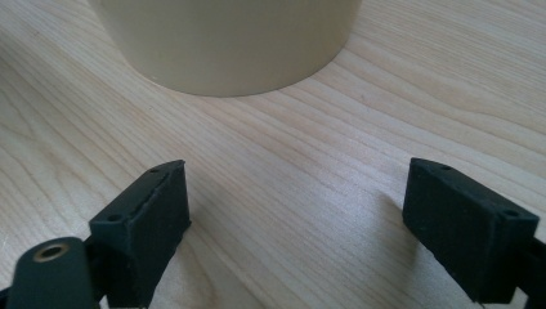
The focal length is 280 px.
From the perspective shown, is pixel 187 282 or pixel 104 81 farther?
pixel 104 81

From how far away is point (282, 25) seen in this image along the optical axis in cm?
10.4

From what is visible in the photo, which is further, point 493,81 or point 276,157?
point 493,81

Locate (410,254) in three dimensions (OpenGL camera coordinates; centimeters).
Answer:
(4.8, -3.5, -9.7)

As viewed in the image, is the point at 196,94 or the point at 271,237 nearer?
the point at 271,237

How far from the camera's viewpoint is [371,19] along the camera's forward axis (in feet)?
0.520

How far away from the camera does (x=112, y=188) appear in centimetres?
10.8

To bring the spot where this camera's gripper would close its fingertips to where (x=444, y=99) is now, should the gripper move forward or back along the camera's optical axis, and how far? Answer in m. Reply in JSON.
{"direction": "forward", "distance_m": 0.018}

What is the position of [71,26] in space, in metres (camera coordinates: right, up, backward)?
(-0.112, 0.071, -0.154)

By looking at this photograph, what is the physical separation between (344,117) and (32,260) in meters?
0.112

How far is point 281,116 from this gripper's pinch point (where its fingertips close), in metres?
0.027

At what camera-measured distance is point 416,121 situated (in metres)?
0.124

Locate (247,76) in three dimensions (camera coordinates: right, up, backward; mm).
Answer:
(-11, 33, -121)

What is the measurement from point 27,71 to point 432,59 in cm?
20.4

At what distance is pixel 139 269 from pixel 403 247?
0.277ft

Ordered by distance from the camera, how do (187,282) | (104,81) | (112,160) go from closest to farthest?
(187,282)
(112,160)
(104,81)

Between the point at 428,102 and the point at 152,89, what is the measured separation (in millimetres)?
130

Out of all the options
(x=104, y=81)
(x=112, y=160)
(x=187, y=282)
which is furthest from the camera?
(x=104, y=81)

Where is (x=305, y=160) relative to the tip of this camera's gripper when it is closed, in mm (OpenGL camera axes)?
(5, 4, -2)

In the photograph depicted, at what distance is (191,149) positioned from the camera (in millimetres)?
117

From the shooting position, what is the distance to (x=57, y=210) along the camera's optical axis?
0.340 ft

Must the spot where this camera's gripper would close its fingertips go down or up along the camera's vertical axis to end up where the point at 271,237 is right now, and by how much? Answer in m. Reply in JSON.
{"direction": "down", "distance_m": 0.023}

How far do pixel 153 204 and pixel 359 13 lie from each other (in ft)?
0.509

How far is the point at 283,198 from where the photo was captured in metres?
0.107

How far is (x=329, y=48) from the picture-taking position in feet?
0.431

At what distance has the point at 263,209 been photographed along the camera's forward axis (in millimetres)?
104

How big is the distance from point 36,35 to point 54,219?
0.112 meters
